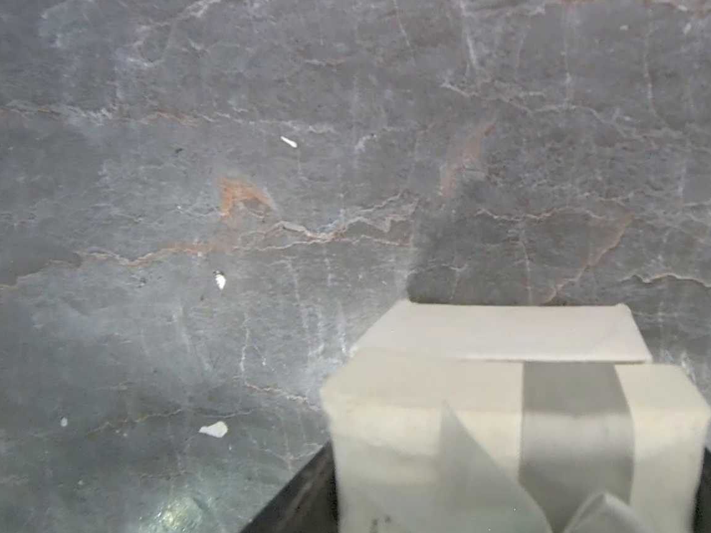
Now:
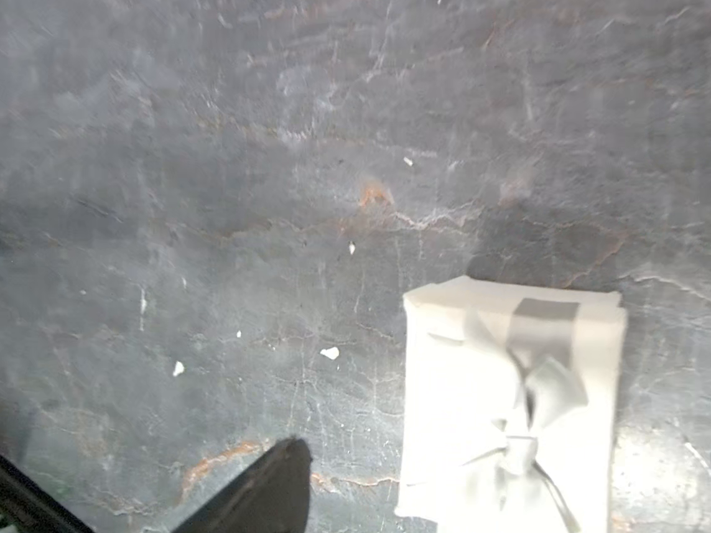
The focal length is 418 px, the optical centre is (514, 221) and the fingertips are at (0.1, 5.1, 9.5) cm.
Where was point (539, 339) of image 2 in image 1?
[576, 457]
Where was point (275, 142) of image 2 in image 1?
[60, 127]
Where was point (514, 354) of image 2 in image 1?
[536, 492]
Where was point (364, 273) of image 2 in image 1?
[246, 315]
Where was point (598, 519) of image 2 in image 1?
out of view
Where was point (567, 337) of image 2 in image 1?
[623, 446]
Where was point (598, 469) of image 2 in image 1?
out of view
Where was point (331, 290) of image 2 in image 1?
[200, 343]
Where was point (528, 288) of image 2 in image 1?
[501, 317]
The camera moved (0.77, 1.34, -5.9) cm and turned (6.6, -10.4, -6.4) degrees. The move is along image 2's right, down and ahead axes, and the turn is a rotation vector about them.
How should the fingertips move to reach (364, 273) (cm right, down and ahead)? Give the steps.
Same point in image 1: (246, 315)
Lens distortion: small
With the camera's turn undone = (246, 315) rotated by (-6.6, 10.4, 6.4) degrees = (327, 331)
Shift in y = 331 − 273 = 58 px
Pixels from centre = 331 − 221 = 110 px
Depth = (focal length × move down − pixels from centre × move ahead) ÷ shift = (418 × 1.34 − 110 × (-5.9)) ÷ 58 = (560.12 − (-649)) ÷ 58 = 1209.12 ÷ 58 = 20.8 cm
Right of the camera = (x − centre x) × depth ÷ focal length = (364 − 514) × 20.8 ÷ 418 = -7.5 cm
Down from the camera = (y − centre y) × depth ÷ focal length = (273 − 221) × 20.8 ÷ 418 = 2.6 cm
From the fingertips = (right, down, depth) − fingertips = (-7.5, 2.6, 20.8) − (0.1, 5.1, 9.5) = (-7.6, -2.5, 11.3) cm
Would the fingertips close on that exact spot? no
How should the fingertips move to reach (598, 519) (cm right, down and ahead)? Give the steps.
Same point in image 1: out of view, so can't triangulate
Depth by eye ≈ 12.9 cm
Right of the camera ≈ 2.6 cm
Down from the camera ≈ 8.6 cm
From the fingertips = (right, down, depth) − fingertips = (2.6, 8.6, 12.9) − (0.1, 5.1, 9.5) = (2.5, 3.5, 3.4) cm
Would the fingertips close on that exact spot? no
